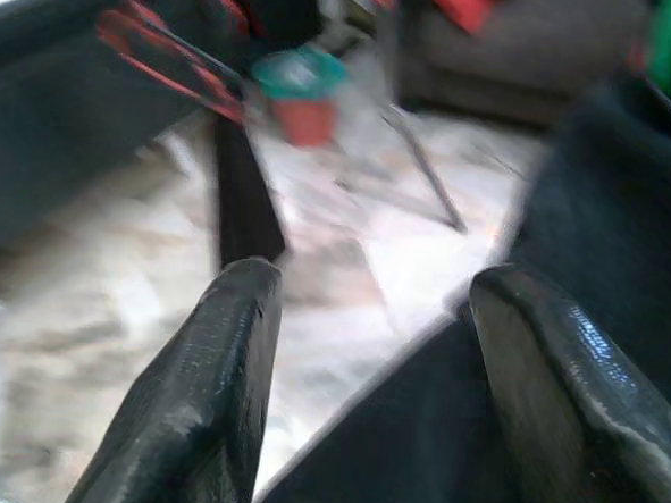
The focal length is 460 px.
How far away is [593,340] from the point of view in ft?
0.206

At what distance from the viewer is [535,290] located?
7.7cm

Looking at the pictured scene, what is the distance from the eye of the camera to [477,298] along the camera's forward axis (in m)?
0.097

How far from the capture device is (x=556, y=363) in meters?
0.066

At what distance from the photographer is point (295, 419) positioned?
993 millimetres

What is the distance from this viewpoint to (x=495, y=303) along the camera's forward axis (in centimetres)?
8.8

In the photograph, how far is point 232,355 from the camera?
0.205 feet

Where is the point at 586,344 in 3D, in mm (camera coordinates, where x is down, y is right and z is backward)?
(13, 35, -63)

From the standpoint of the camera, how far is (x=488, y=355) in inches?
3.54

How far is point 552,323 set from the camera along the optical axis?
2.73 inches
